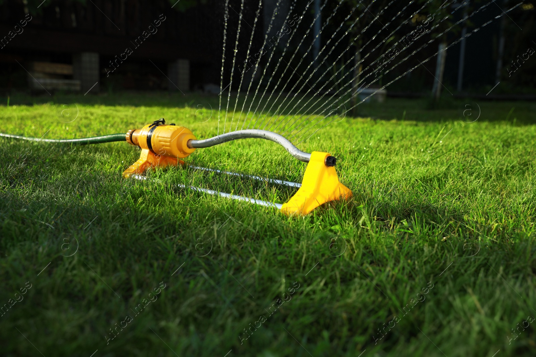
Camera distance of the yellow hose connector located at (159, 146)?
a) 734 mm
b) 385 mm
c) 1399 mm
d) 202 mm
c)
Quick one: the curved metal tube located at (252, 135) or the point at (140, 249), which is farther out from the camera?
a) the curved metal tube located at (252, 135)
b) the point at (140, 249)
a)
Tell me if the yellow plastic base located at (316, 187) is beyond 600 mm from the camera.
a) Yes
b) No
a)
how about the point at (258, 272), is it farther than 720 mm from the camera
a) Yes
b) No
a)
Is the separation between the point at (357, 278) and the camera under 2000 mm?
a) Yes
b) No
a)
